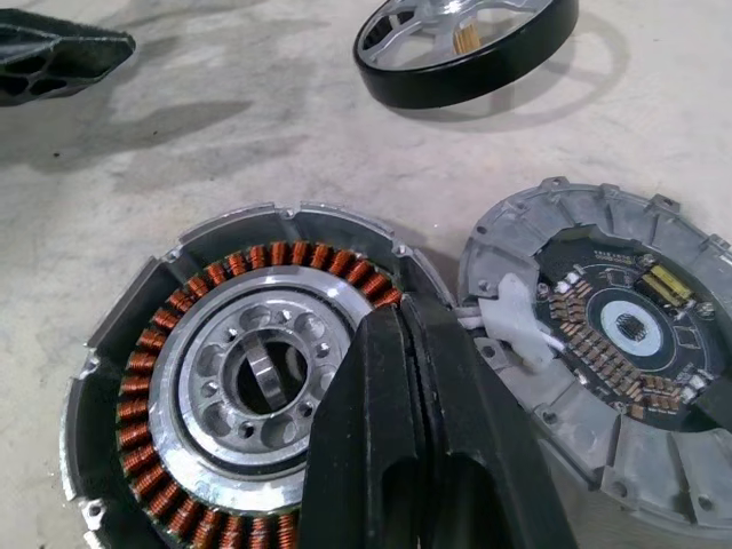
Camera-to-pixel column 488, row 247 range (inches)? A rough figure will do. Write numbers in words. Five inches
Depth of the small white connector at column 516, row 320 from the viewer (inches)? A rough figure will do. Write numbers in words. Four inches
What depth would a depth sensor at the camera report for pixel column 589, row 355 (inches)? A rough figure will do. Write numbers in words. Four inches
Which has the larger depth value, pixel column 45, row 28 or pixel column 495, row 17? Pixel column 495, row 17
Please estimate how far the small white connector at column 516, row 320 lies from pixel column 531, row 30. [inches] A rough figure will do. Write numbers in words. Four inches
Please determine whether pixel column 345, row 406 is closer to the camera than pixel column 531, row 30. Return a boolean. True
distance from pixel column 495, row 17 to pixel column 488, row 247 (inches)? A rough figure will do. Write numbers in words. Six inches
